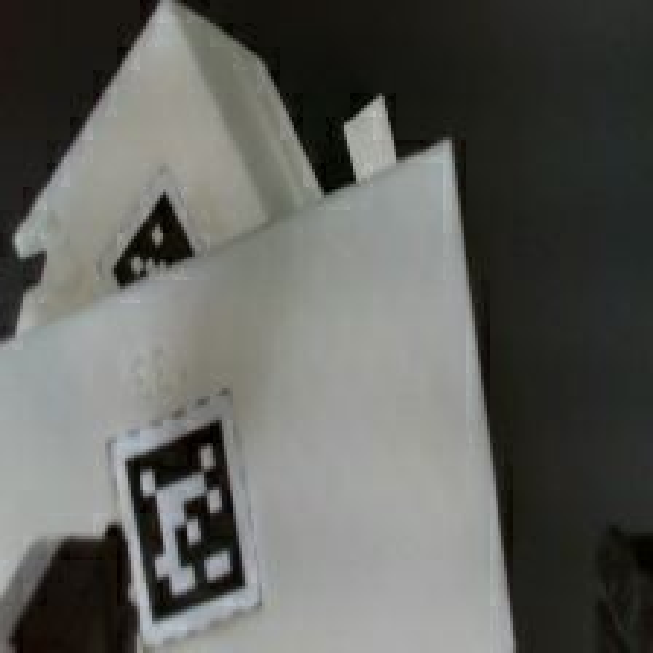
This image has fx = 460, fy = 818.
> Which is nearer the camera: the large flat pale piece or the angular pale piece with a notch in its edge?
The large flat piece
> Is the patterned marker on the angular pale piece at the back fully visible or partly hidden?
It is partly hidden.
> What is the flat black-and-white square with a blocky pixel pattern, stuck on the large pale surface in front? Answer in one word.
Tag
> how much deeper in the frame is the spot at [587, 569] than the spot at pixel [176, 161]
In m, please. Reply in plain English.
The spot at [587, 569] is farther from the camera than the spot at pixel [176, 161] by 0.150 m.
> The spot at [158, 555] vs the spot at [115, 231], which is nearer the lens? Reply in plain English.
Comparing the spot at [158, 555] with the spot at [115, 231], the nearer to the camera is the spot at [158, 555].
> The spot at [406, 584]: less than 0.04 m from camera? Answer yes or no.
No
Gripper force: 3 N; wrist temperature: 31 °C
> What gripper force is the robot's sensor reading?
The gripper force reads 3 N.
